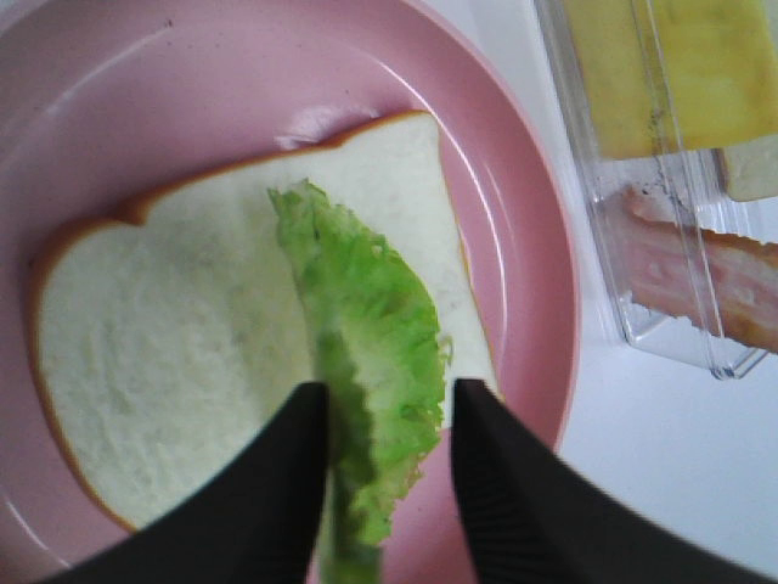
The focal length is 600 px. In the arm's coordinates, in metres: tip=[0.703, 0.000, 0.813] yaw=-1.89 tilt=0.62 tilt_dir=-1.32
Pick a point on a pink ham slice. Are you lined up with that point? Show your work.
Pink ham slice: at (742, 262)
Spot straight below the gripper: (280, 370)
Gap right in the image ≈ 0.163 m
Gap up in the image ≈ 0.031 m
Image right, in the arm's axes = (cos(yaw), sin(yaw)) = (cos(-1.89), sin(-1.89)) = (-0.314, -0.949)
Image up, in the arm's axes = (-sin(yaw), cos(yaw)) = (0.949, -0.314)
Move = gap right * image right + gap up * image up = 0.163 * (-0.314, -0.949) + 0.031 * (0.949, -0.314) = (-0.022, -0.164) m
New position = tip + move = (0.703, 0.000) + (-0.022, -0.164) = (0.681, -0.164) m
Distance to move = sqrt((-0.022)^2 + (-0.164)^2) = 0.165 m
Lined up (within 0.02 m)? 0.165 >= 0.02, so no
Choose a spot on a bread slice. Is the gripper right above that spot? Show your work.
Bread slice: at (168, 343)
Spot straight below the gripper: (280, 370)
Gap right in the image ≈ -0.029 m
Gap up in the image ≈ 0.009 m
Image right, in the arm's axes = (cos(yaw), sin(yaw)) = (cos(-1.89), sin(-1.89)) = (-0.314, -0.949)
Image up, in the arm's axes = (-sin(yaw), cos(yaw)) = (0.949, -0.314)
Move = gap right * image right + gap up * image up = -0.029 * (-0.314, -0.949) + 0.009 * (0.949, -0.314) = (0.018, 0.025) m
New position = tip + move = (0.703, 0.000) + (0.018, 0.025) = (0.721, 0.025) m
Distance to move = sqrt(0.018^2 + 0.025^2) = 0.031 m
Lined up (within 0.02 m)? 0.031 >= 0.02, so no
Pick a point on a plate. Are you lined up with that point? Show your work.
Plate: at (134, 96)
Spot straight below the gripper: (280, 370)
Gap right in the image ≈ -0.035 m
Gap up in the image ≈ 0.074 m
Image right, in the arm's axes = (cos(yaw), sin(yaw)) = (cos(-1.89), sin(-1.89)) = (-0.314, -0.949)
Image up, in the arm's axes = (-sin(yaw), cos(yaw)) = (0.949, -0.314)
Move = gap right * image right + gap up * image up = -0.035 * (-0.314, -0.949) + 0.074 * (0.949, -0.314) = (0.081, 0.010) m
New position = tip + move = (0.703, 0.000) + (0.081, 0.010) = (0.784, 0.010) m
Distance to move = sqrt(0.081^2 + 0.010^2) = 0.082 m
Lined up (within 0.02 m)? 0.082 >= 0.02, so no
